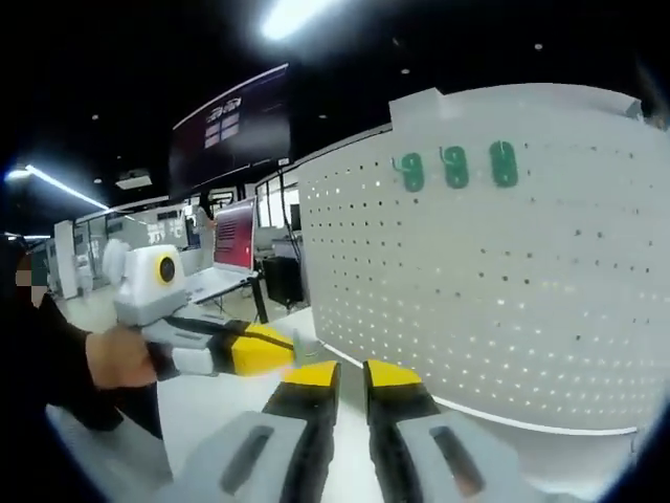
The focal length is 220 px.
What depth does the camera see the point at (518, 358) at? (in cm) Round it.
About 17 centimeters.

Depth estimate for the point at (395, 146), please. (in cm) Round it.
About 24 centimeters.

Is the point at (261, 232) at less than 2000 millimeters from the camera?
No.

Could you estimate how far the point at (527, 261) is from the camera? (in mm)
About 159 millimeters.

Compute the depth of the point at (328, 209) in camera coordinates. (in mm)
About 349 millimeters.

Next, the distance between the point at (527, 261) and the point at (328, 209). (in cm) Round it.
About 29 centimeters.

